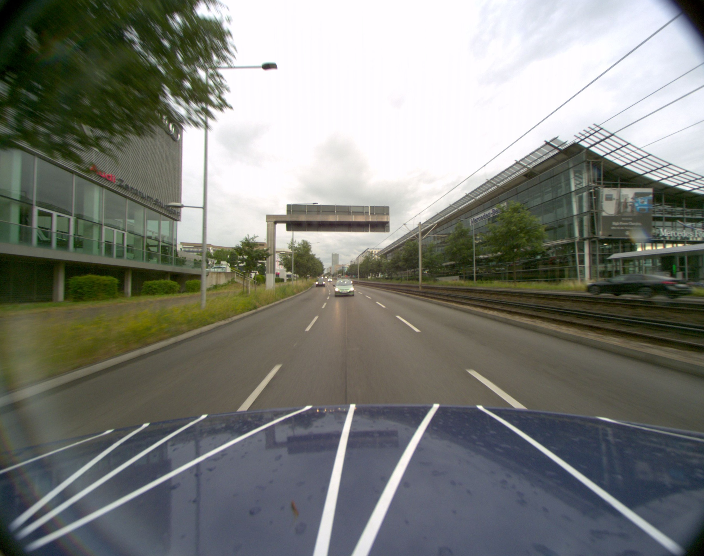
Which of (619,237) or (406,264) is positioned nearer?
(619,237)

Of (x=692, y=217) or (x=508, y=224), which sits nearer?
(x=508, y=224)

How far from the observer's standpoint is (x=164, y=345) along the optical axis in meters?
6.29

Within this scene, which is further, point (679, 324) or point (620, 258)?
point (620, 258)

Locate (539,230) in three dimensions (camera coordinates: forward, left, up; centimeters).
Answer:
(3086, -2325, 629)

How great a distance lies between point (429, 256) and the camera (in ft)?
185

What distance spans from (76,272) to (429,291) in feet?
93.8

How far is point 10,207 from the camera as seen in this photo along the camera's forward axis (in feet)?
48.6

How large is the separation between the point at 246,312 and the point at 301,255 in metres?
26.6

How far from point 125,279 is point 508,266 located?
200 ft

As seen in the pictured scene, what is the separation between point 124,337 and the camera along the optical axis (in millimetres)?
5635

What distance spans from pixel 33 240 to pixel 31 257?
6098 mm

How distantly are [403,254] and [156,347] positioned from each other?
64.5 metres

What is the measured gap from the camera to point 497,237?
3460 cm

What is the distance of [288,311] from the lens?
13.0m

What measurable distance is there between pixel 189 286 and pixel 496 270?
188ft

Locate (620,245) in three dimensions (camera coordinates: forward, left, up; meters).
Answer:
(36.84, -39.83, 5.22)

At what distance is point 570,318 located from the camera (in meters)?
9.00

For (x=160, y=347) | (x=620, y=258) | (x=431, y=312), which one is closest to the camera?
(x=160, y=347)

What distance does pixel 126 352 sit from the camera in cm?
543

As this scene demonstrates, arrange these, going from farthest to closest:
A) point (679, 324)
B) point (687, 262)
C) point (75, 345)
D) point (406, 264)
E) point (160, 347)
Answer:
point (406, 264), point (687, 262), point (679, 324), point (160, 347), point (75, 345)

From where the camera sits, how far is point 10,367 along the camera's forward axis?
419 cm

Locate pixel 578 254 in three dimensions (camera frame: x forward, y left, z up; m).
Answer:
(37.14, -33.78, 3.92)
